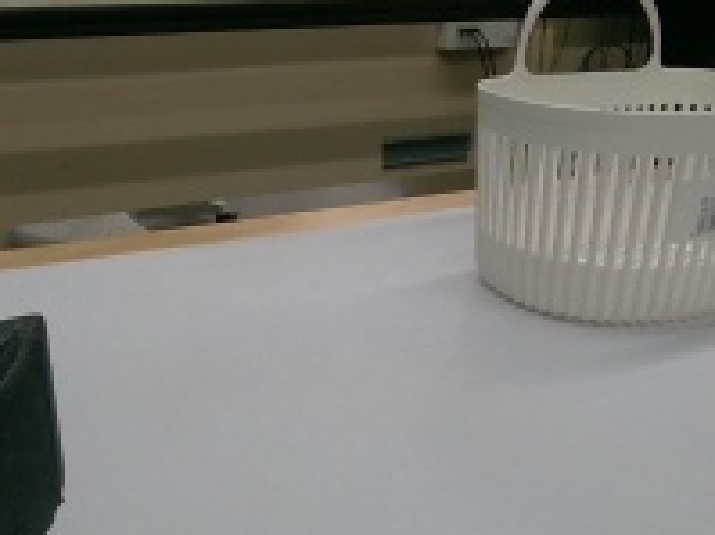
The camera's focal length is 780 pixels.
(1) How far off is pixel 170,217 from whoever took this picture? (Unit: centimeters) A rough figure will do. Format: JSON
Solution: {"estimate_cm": 152}
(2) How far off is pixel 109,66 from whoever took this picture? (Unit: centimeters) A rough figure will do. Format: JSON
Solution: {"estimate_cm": 138}
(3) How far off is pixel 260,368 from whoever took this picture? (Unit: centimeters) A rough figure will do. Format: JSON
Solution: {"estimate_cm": 33}
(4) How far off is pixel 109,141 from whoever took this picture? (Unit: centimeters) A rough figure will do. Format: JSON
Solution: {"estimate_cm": 143}
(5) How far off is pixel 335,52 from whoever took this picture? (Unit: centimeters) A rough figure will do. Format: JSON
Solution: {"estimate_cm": 155}
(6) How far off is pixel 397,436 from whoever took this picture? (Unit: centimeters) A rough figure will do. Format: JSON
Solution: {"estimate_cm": 28}
